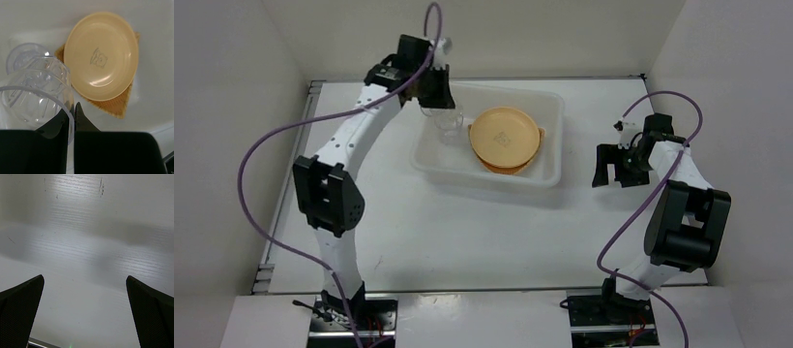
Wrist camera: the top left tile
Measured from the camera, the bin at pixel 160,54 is 48.1 cm away.
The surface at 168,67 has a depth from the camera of 50.2 cm.
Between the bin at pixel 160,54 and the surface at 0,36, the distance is 46.7 cm.
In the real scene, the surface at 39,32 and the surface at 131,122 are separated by 37.0 cm, point to point.
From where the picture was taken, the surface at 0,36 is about 29.6 cm away.
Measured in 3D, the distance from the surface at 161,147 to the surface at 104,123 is 26.7 cm.
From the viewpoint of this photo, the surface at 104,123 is 41.7 cm away.
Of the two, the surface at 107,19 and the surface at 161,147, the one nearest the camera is the surface at 107,19.
